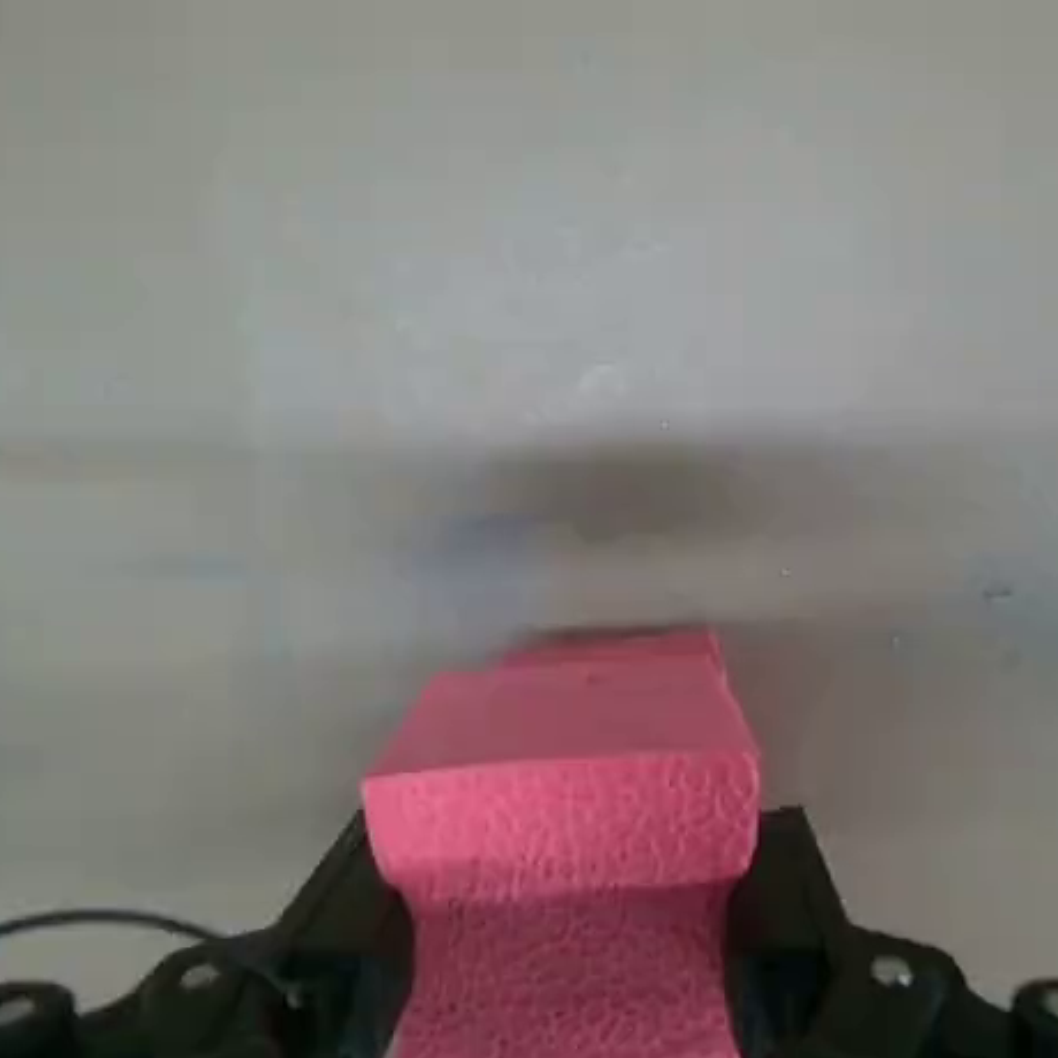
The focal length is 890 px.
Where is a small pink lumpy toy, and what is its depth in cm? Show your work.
Pixel: (564, 794)
Edge pixels: (380, 867), (746, 867)
Size in the image = 746 - 380 = 366 px
Real size ≈ 4.9 cm
Distance from the camera = focal length * real size / size in the image = 890 * 4.9 / 366 = 11.9 cm
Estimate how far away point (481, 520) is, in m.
0.253
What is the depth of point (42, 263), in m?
0.241
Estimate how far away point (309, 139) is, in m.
0.237
